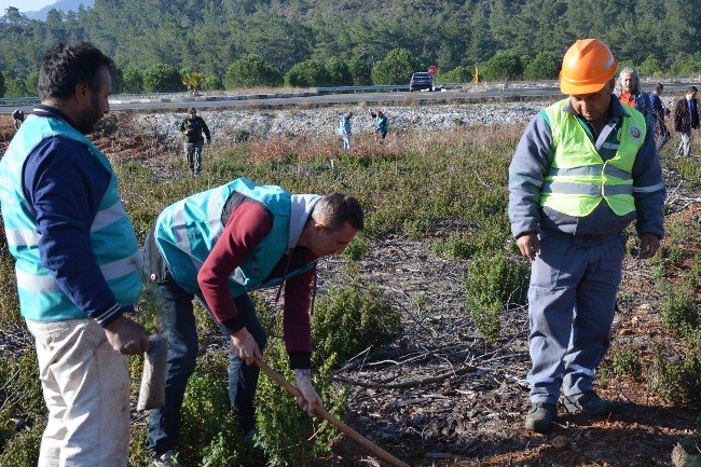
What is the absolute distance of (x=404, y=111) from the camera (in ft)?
94.8

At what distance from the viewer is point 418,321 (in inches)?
248

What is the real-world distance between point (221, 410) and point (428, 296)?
3.36m

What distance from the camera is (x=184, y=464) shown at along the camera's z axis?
4.00m

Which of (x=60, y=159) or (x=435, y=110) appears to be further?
(x=435, y=110)

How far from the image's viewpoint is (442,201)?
36.0 feet

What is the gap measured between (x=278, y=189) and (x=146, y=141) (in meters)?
23.2

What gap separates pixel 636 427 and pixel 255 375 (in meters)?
2.08

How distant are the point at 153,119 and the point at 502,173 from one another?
1732cm

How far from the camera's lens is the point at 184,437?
158 inches

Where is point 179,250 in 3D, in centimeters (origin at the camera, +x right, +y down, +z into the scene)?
(-78, 8, 379)

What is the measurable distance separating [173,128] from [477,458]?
2351cm

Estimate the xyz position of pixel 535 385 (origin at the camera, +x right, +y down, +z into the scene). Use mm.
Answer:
(995, 819, 4510)

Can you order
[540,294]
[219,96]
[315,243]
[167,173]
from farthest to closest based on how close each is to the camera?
[219,96]
[167,173]
[540,294]
[315,243]

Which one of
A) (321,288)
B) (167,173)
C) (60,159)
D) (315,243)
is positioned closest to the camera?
(60,159)

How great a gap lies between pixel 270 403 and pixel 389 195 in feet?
25.4

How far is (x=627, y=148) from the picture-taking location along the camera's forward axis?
4.37 meters

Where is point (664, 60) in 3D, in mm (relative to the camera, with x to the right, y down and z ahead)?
(25730, -14074, 70588)

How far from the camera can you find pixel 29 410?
14.5ft

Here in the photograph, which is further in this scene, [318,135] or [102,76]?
[318,135]

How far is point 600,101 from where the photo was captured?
4.31 meters

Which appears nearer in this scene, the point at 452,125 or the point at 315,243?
the point at 315,243

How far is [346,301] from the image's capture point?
574 centimetres
